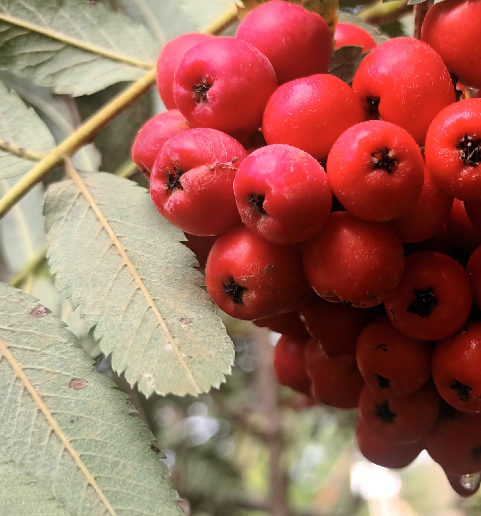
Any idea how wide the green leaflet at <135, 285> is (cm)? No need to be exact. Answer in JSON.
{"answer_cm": 1}
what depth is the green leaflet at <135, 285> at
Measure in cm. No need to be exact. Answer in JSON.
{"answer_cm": 7}
